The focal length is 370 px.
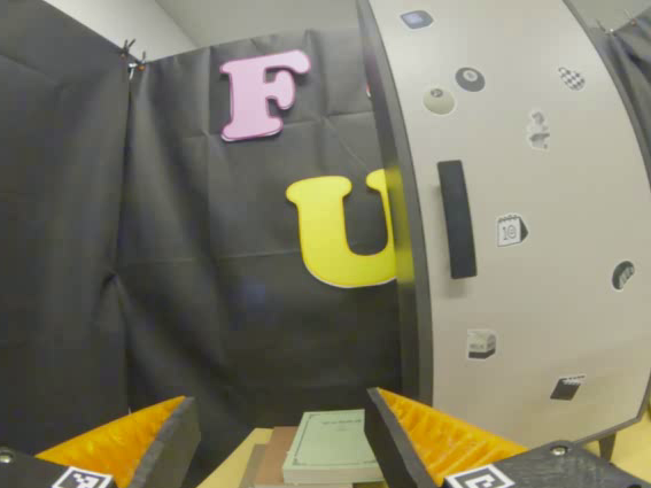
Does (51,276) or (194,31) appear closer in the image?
(51,276)

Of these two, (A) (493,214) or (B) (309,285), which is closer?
(A) (493,214)

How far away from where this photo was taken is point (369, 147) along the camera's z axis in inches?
38.30

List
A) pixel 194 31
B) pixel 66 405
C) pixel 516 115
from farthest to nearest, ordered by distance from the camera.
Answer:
1. pixel 194 31
2. pixel 66 405
3. pixel 516 115

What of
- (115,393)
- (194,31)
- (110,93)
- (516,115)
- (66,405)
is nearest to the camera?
(516,115)

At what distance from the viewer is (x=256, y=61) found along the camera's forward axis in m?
1.073

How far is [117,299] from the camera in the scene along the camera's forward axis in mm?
957

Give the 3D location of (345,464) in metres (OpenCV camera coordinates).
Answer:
(0.047, 0.430, 0.524)

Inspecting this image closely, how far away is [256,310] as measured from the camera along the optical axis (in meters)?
0.941

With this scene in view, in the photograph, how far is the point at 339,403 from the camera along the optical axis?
88.6 cm

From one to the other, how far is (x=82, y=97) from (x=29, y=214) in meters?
0.494

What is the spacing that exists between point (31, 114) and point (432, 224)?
39.11 inches

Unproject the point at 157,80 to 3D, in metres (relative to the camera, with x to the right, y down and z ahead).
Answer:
(-0.595, -0.666, 1.099)

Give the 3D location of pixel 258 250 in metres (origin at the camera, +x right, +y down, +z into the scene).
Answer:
(-0.176, 0.022, 0.963)

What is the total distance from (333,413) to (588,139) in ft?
2.614

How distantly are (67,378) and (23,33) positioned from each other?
1.086m

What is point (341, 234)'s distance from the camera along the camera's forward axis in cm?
92.9

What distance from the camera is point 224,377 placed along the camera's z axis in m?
0.942

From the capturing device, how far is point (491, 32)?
449 mm

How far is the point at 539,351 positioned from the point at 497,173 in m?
0.284

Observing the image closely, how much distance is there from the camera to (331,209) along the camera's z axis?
0.944 meters

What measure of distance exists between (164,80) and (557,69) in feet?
3.974

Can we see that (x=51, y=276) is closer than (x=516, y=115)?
No
